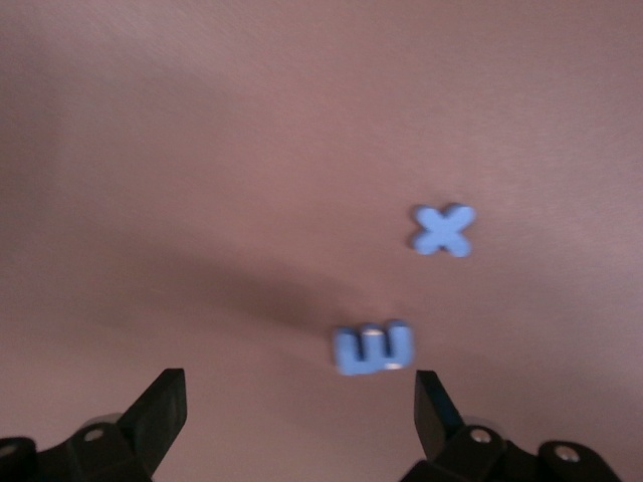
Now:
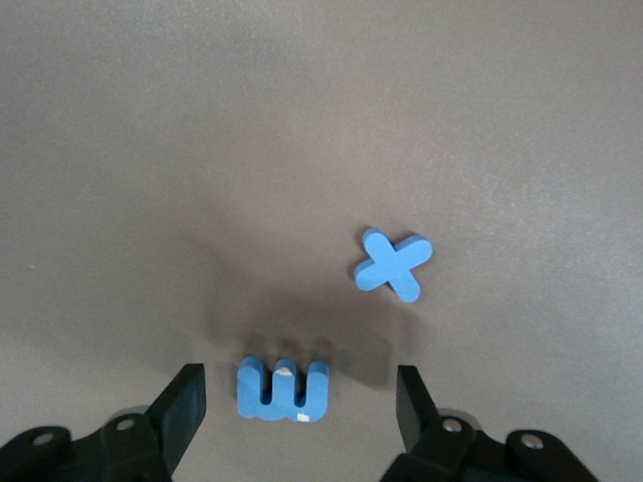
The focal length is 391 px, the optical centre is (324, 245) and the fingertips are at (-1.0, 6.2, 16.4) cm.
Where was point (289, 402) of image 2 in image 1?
[380, 355]
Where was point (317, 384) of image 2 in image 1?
[400, 337]
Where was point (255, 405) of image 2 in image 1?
[353, 363]
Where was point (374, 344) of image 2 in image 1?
[441, 297]
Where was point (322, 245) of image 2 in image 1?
[382, 226]
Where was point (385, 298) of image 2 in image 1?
[442, 258]
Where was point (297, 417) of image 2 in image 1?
[390, 366]
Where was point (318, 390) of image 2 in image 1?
[402, 341]
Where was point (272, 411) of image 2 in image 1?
[368, 365]
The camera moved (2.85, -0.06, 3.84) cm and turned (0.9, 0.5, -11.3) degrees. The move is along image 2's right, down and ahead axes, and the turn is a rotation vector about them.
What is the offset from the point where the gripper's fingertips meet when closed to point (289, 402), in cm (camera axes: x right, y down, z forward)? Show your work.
In image 1: (380, 355)
Lens distortion: small
Corrected for the turn = (380, 355) rotated by (-0.9, -0.5, 11.3) degrees = (353, 370)
Shift in x = 353 − 289 = 64 px
Pixels from centre = 353 − 324 = 29 px
Depth = (focal length × move right − pixels from centre × move ahead) ÷ shift = (391 × 2.85 − 29 × 3.84) ÷ 64 = (1114.35 − 111.36) ÷ 64 = 1002.99 ÷ 64 = 15.7 cm
Right of the camera = (x − centre x) × depth ÷ focal length = (289 − 324) × 15.7 ÷ 391 = -1.4 cm
Down from the camera = (y − centre y) × depth ÷ focal length = (402 − 245) × 15.7 ÷ 391 = 6.3 cm
Offset = (right, down, depth) − fingertips = (-1.4, 6.3, 15.7) − (-1.0, 6.2, 16.4) = (-0.4, 0.1, -0.7) cm
Is that point where the fingertips would close? yes
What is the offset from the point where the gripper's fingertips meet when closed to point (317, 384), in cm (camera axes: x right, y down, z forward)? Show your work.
In image 1: (400, 337)
Lens distortion: small
Corrected for the turn = (400, 337) rotated by (-0.9, -0.5, 11.3) degrees = (377, 356)
Shift in x = 377 − 317 = 60 px
Pixels from centre = 377 − 324 = 53 px
Depth = (focal length × move right − pixels from centre × move ahead) ÷ shift = (391 × 2.85 − 53 × 3.84) ÷ 60 = (1114.35 − 203.52) ÷ 60 = 910.83 ÷ 60 = 15.2 cm
Right of the camera = (x − centre x) × depth ÷ focal length = (317 − 324) × 15.2 ÷ 391 = -0.3 cm
Down from the camera = (y − centre y) × depth ÷ focal length = (384 − 245) × 15.2 ÷ 391 = 5.4 cm
Offset = (right, down, depth) − fingertips = (-0.3, 5.4, 15.2) − (-1.0, 6.2, 16.4) = (0.7, -0.8, -1.2) cm
Is that point where the fingertips would close? yes
